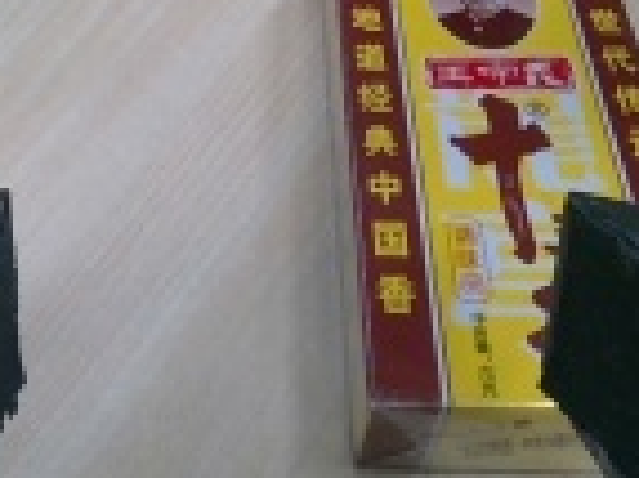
3D dist the surface at <426, 104> to the red-and-yellow box at <493, 176>	2.0 centimeters
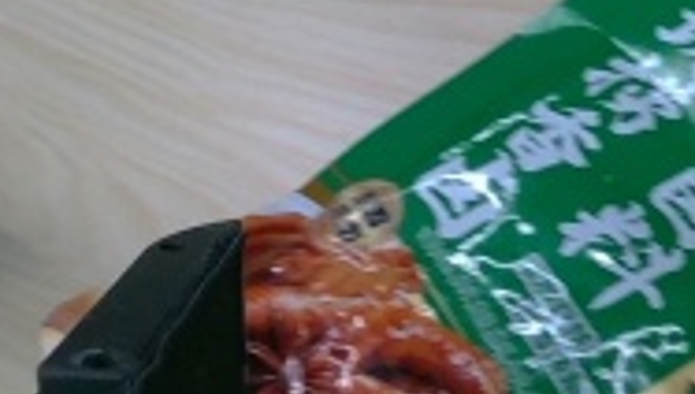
3D dist the surface at <589, 98> to the packet at <585, 328>	6.4 centimeters
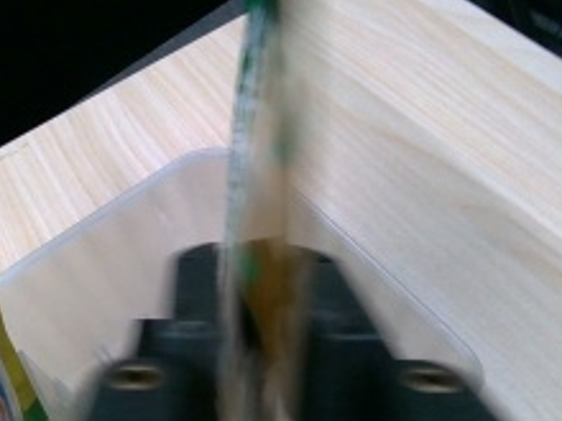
3D dist the surface at <90, 230> to the surface at <443, 1>	30.2 centimeters
